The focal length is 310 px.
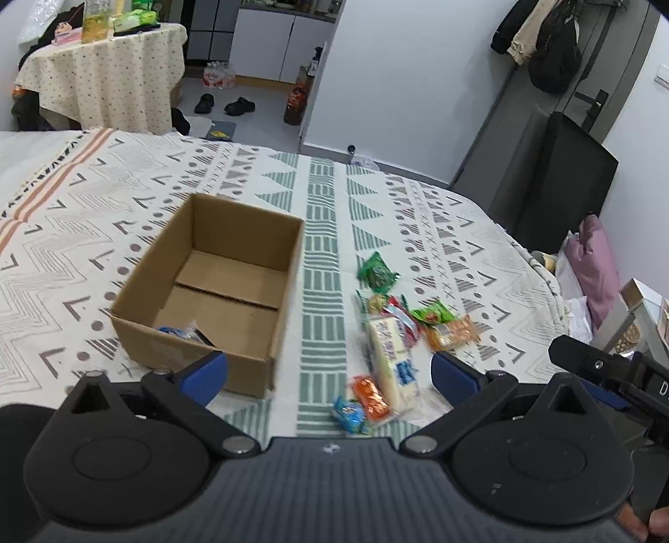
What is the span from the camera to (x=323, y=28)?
193.0 cm

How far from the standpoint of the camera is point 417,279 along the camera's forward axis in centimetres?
50.8

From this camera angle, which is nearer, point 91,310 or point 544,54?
point 91,310

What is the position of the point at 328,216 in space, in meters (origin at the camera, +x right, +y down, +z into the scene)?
(-0.004, -0.114, 0.564)

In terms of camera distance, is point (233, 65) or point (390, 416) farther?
point (233, 65)

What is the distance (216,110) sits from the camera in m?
1.789

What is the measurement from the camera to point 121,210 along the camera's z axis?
439 mm

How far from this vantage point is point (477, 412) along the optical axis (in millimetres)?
70

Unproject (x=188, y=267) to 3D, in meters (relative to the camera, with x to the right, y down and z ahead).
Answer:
(-0.191, -0.015, 0.391)

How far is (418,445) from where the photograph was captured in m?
0.059

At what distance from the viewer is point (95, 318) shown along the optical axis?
11.97 inches

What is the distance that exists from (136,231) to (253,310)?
24.3cm

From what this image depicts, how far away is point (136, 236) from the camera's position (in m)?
0.411

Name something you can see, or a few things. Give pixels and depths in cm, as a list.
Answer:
- cardboard box [208, 292]: 37.3 cm
- snacks [389, 334]: 35.4 cm
- patterned bedspread [418, 209]: 65.2 cm

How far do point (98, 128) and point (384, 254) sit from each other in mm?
794

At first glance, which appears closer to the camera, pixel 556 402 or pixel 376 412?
pixel 556 402

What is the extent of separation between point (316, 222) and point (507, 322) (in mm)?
390

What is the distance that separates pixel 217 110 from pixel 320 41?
1087 millimetres
